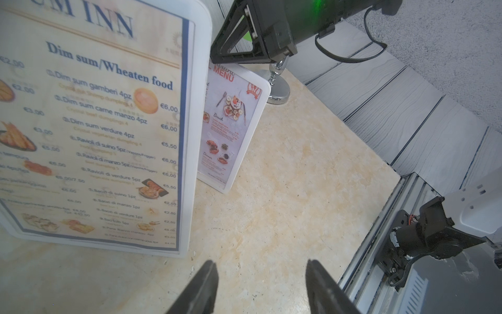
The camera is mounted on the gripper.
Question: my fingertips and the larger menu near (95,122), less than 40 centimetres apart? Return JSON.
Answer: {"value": true}

